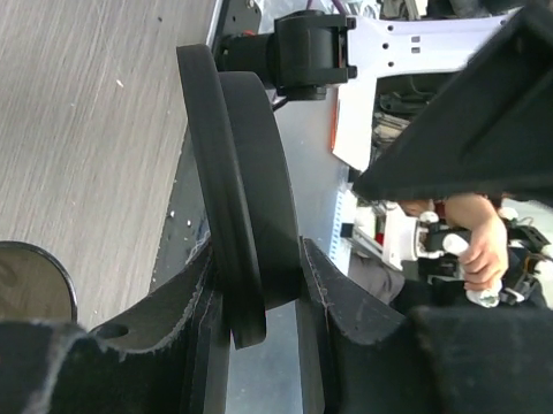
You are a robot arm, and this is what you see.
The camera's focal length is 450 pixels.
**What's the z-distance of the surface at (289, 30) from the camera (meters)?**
Somewhere near 0.437 m.

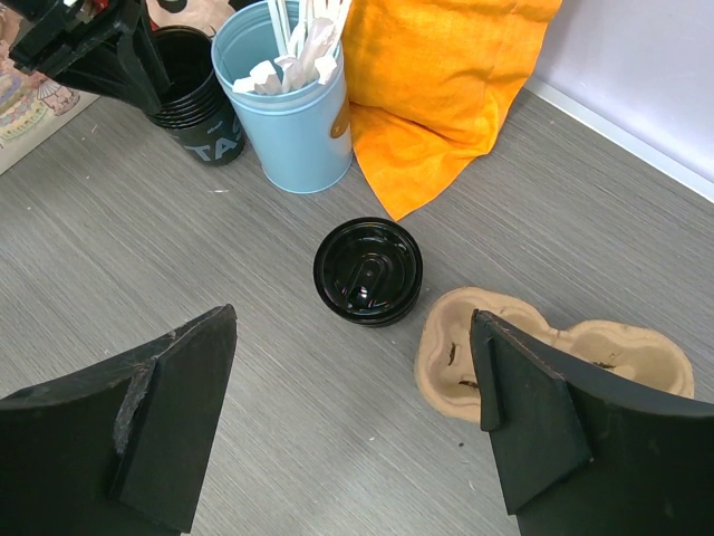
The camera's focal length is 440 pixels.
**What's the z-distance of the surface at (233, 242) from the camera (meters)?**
Somewhere near 0.469 m.

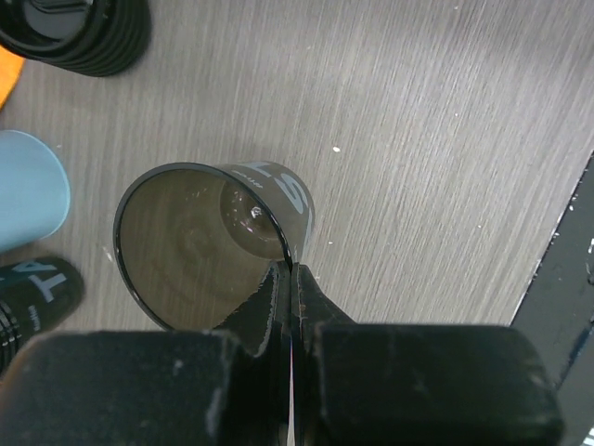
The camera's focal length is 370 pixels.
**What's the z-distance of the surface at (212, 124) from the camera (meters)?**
Somewhere near 0.310 m.

